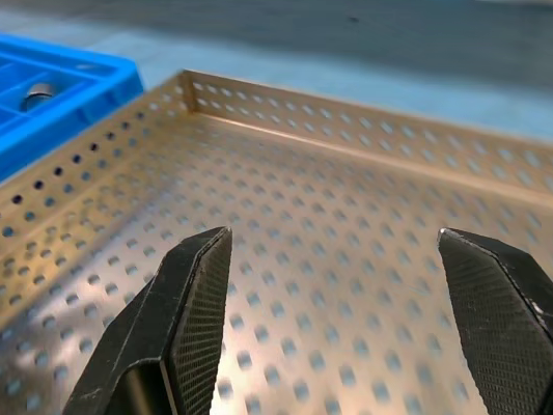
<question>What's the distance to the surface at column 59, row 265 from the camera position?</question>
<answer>23.9cm</answer>
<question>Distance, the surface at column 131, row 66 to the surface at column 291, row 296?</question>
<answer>20.9cm</answer>
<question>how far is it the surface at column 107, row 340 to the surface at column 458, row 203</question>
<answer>22.1cm</answer>
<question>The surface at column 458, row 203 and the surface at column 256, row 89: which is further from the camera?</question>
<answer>The surface at column 256, row 89</answer>
